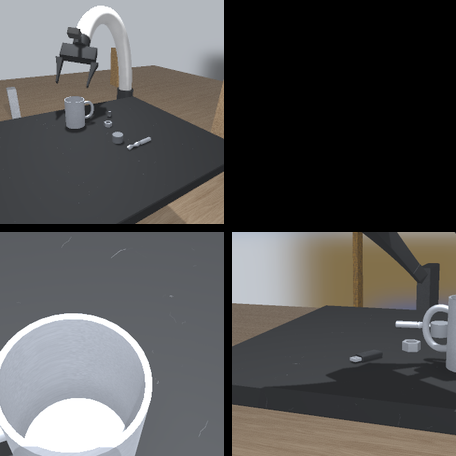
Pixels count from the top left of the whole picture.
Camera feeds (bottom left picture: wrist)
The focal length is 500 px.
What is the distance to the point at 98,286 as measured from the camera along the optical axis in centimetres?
35.6

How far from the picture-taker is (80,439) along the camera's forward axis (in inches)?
11.70

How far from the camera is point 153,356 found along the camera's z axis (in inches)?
13.00

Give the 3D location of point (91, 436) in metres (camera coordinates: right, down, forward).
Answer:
(-0.012, 0.055, 0.299)

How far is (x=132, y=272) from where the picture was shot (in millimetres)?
363

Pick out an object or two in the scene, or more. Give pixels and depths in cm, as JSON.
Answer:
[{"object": "mug", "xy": [58, 409], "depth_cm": 30.6}]

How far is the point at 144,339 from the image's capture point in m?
0.336

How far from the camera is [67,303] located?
34.8 cm

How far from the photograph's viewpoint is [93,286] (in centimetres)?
35.5

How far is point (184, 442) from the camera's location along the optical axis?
0.994ft

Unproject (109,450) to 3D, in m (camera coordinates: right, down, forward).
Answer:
(-0.001, 0.043, 0.200)
